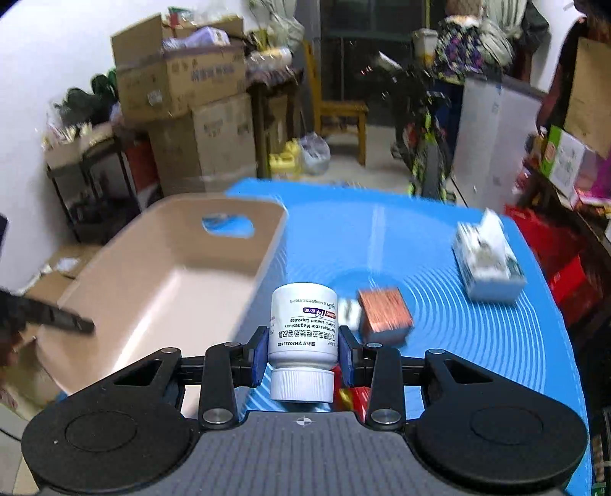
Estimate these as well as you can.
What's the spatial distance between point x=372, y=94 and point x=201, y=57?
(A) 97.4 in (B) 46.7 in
A
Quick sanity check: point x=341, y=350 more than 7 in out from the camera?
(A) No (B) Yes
A
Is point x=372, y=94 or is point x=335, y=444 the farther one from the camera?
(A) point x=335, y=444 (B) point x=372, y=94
B
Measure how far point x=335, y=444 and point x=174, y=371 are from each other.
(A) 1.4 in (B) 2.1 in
B
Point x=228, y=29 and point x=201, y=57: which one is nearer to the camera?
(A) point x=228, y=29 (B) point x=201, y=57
B
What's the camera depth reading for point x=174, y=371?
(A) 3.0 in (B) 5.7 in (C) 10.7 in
A
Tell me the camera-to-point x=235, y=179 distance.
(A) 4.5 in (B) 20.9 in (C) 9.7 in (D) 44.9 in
D
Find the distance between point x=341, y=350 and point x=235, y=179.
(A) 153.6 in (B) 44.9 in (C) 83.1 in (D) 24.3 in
B
